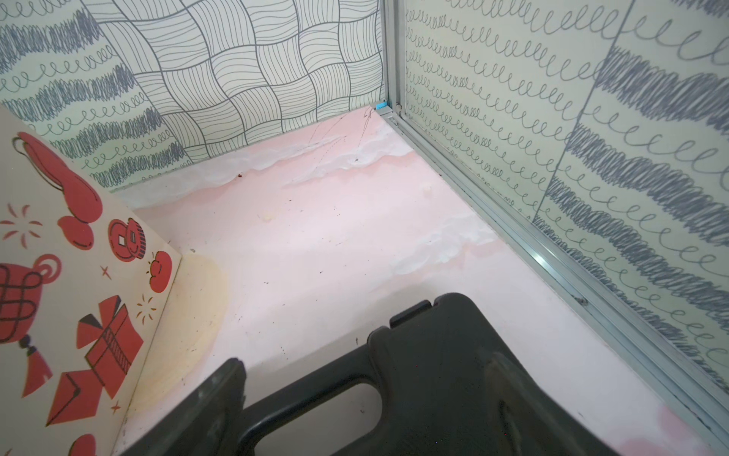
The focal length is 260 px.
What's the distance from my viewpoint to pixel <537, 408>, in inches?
Looks like 2.7 inches.
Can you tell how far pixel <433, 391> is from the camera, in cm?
It's roughly 12.5 centimeters from the lens.
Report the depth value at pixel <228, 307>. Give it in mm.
Depth: 245 millimeters.
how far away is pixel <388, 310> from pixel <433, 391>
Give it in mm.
98 millimeters or so.
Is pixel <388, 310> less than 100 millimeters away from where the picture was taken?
no
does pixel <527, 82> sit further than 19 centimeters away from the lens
yes
